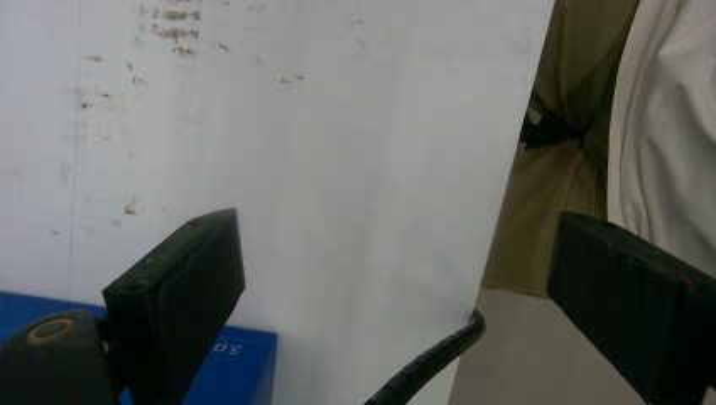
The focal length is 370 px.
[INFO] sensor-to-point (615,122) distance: 337mm
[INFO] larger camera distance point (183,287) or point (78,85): point (78,85)
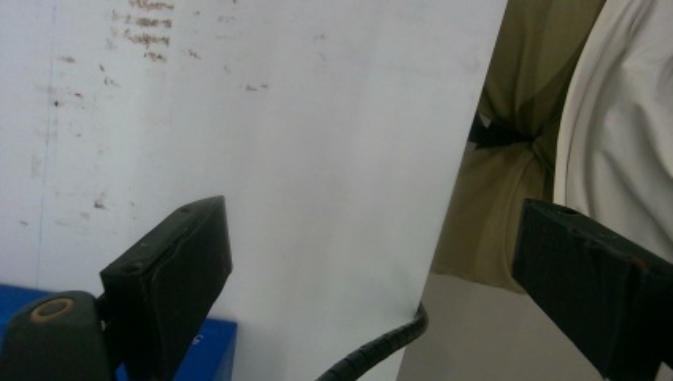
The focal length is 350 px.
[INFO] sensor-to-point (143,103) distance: 245mm
